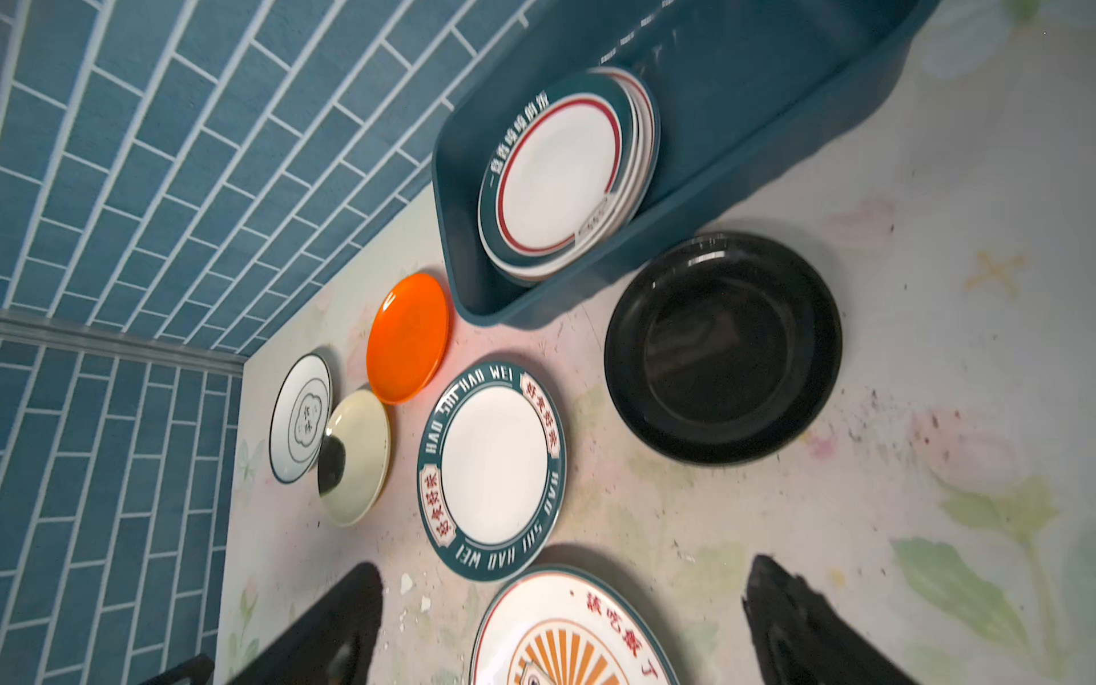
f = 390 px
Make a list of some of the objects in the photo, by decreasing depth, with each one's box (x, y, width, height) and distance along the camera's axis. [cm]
1. white plate with teal rim: [269, 354, 63, 129], 59.9 cm
2. cream and black plate: [317, 389, 74, 138], 49.7 cm
3. orange plate: [366, 273, 84, 132], 47.9 cm
4. white plate with teal rim: [478, 72, 158, 197], 37.9 cm
5. white plate with teal rim: [417, 361, 149, 221], 36.7 cm
6. white plate with teal rim: [469, 565, 209, 120], 29.8 cm
7. teal plastic bin: [433, 0, 504, 329], 29.7 cm
8. black plate: [605, 233, 237, 232], 26.5 cm

